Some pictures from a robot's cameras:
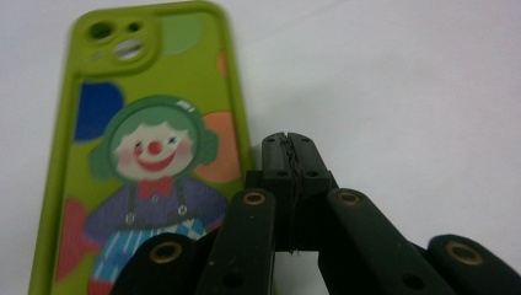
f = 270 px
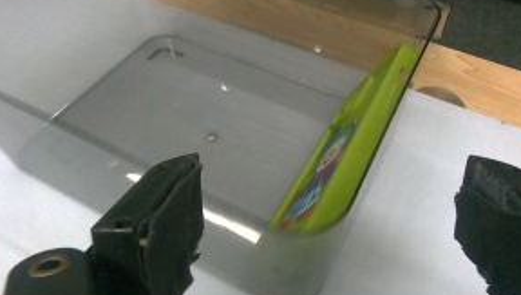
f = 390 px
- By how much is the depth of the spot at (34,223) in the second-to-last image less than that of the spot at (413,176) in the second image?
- 15.7 centimeters.
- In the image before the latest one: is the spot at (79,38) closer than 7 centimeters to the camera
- No.
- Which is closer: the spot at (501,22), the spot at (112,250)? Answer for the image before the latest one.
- The spot at (112,250).
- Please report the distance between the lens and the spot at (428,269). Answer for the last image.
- Approximately 22.0 centimeters.
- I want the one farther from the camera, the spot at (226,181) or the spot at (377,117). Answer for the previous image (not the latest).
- The spot at (377,117).
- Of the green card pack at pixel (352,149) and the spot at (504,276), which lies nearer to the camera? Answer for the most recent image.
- The spot at (504,276).
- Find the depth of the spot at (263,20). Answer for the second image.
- Approximately 32.7 centimeters.
